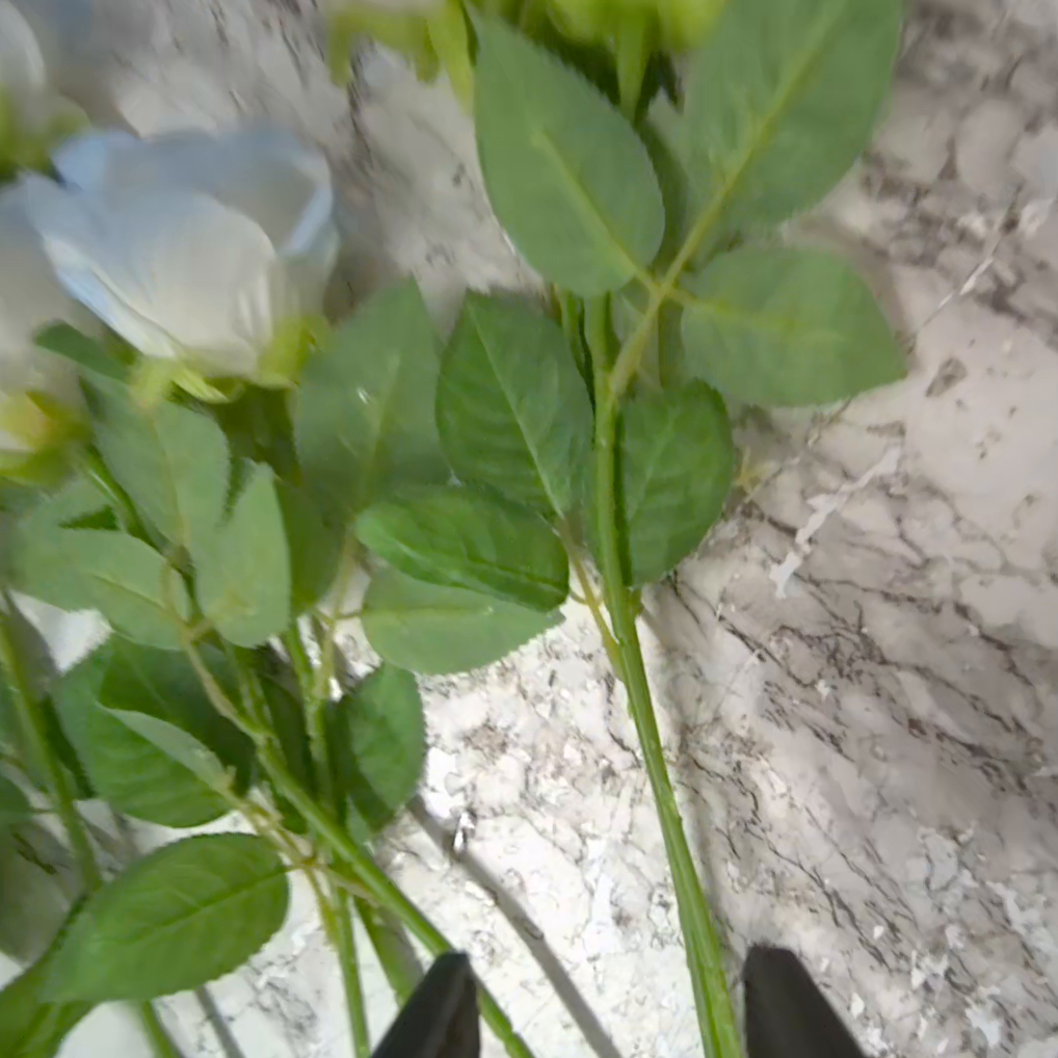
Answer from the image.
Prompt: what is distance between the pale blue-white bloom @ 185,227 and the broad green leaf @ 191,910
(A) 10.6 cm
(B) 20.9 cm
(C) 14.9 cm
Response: (C)

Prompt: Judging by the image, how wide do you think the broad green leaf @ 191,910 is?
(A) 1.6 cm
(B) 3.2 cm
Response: (B)

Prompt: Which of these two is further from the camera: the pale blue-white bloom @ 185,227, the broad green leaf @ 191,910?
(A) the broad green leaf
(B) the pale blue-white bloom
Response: (A)

